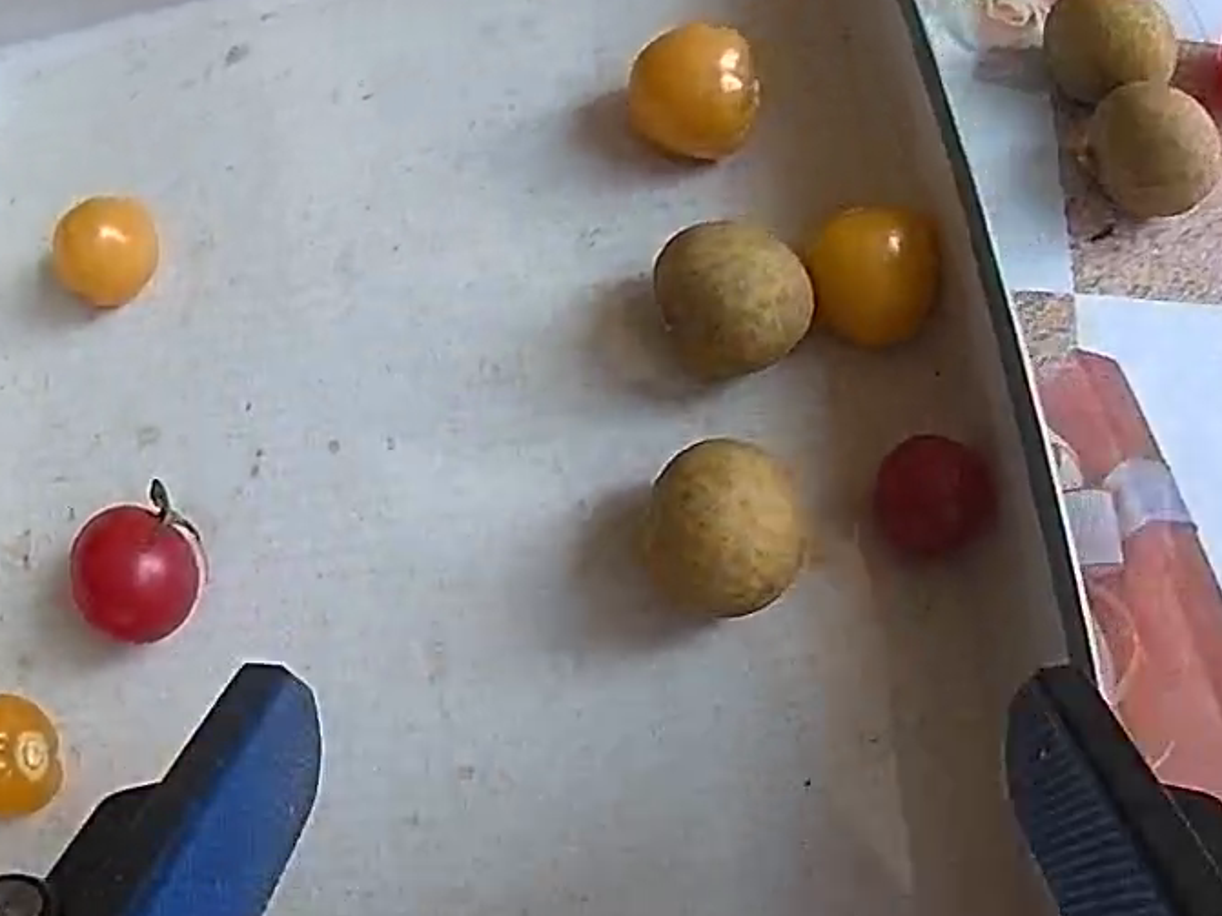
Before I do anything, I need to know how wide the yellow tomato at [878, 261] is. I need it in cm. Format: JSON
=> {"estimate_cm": 2.2}
